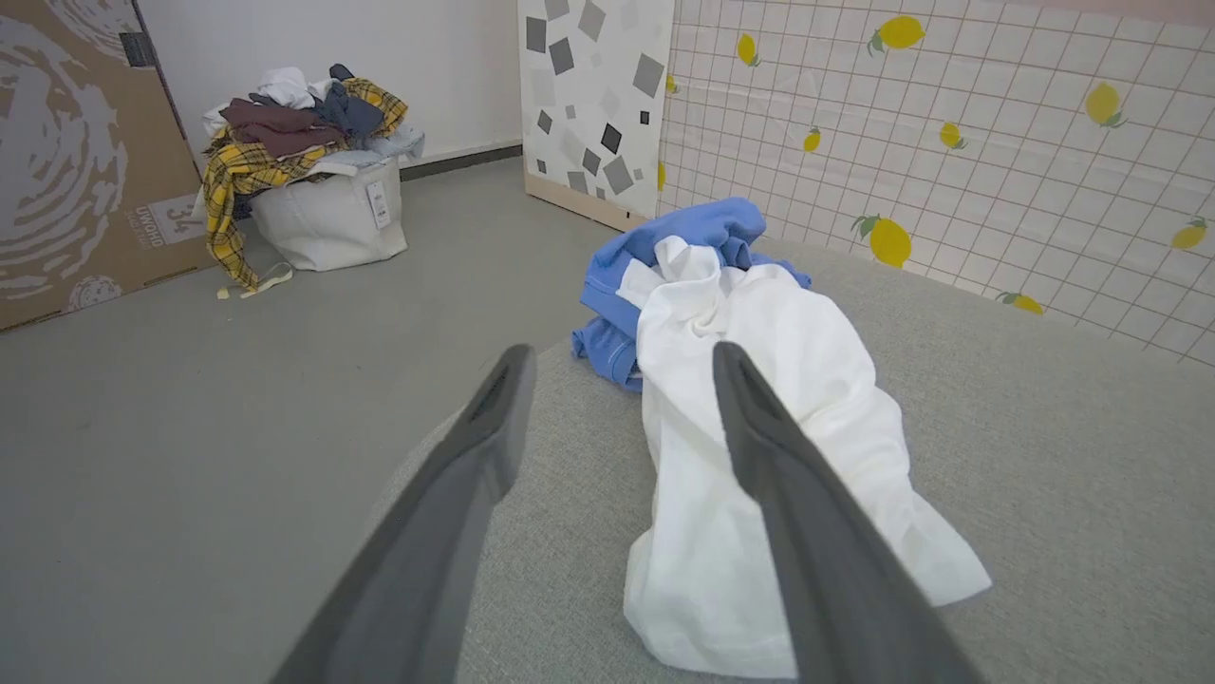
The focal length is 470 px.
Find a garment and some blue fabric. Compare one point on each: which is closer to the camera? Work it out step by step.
Garment: at (289, 129), depth ≈ 99.0 cm
Blue fabric: at (723, 226), depth ≈ 38.0 cm
Compare the depths: 38.0 < 99.0
Closer: blue fabric
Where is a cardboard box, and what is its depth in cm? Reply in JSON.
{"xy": [99, 229], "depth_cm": 101.2}
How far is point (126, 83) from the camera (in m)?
0.908
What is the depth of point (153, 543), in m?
0.631
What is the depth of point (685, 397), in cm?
24.5
